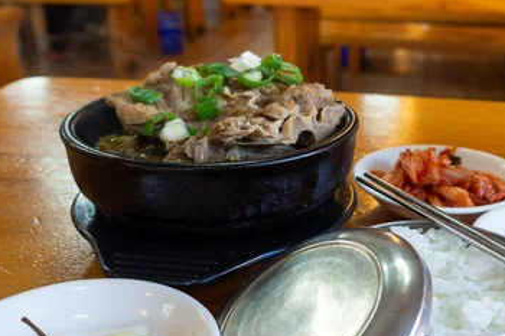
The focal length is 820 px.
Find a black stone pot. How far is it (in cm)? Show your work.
Location: (204, 183)
Edge pixels: (71, 172), (334, 189)
Apparent size = sqrt((334 - 71)**2 + (189 - 172)**2) = 264 px
True size ~ 14.0 cm
Depth = focal length * true size / apparent size = 820 * 14.0 / 264 = 43.5 cm
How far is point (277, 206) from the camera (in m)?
0.446
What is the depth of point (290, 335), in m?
0.361
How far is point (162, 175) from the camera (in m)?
0.419
